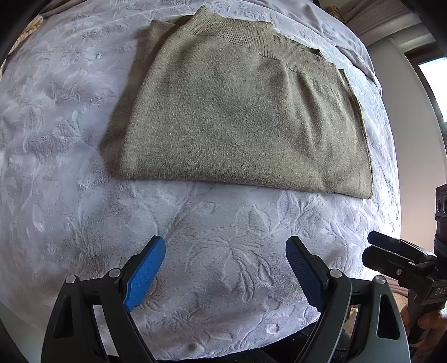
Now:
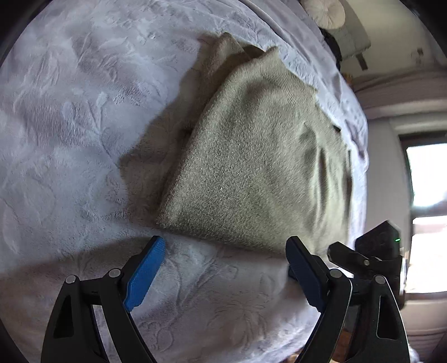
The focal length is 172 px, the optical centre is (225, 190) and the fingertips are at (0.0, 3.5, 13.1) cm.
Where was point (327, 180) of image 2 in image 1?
[316, 100]
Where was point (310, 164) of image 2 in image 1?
[278, 87]
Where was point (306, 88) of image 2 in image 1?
[254, 24]
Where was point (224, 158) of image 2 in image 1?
[167, 110]
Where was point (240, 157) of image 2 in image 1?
[183, 104]
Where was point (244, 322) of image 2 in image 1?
[235, 261]
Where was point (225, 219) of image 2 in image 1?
[177, 157]
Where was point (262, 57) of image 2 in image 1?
[189, 21]
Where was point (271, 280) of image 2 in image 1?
[264, 214]
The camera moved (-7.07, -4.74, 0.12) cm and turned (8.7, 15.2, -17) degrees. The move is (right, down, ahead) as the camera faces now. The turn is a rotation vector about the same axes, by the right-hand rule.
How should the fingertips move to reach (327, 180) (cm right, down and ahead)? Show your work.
Same point in image 1: (316, 100)
Lens distortion: too large to triangulate
Estimated depth ≈ 26.3 cm
Right of the camera ≈ 17.9 cm
Down from the camera ≈ -1.7 cm
Offset = (right, down, depth) - fingertips = (17.9, -1.7, 26.3) - (0.0, 3.5, 13.1) = (17.9, -5.2, 13.2) cm
Would closing now pinch that exact spot? no
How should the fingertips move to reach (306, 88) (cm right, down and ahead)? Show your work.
Same point in image 1: (254, 24)
Lens distortion: too large to triangulate
Estimated depth ≈ 22.7 cm
Right of the camera ≈ 13.6 cm
Down from the camera ≈ -17.0 cm
Offset = (right, down, depth) - fingertips = (13.6, -17.0, 22.7) - (0.0, 3.5, 13.1) = (13.6, -20.5, 9.6) cm
Would closing now pinch that exact spot? no
